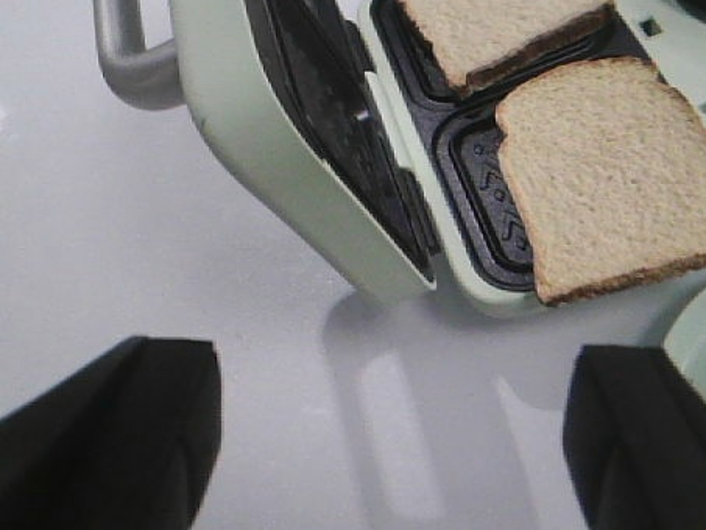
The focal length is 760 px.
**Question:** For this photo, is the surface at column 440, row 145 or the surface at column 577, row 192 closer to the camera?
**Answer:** surface at column 577, row 192

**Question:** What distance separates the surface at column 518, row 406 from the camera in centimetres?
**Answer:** 41.4

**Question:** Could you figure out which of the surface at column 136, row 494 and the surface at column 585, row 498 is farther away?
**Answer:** surface at column 585, row 498

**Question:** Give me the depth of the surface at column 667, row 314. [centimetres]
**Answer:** 41.3

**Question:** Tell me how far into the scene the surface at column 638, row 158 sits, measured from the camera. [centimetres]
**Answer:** 38.0

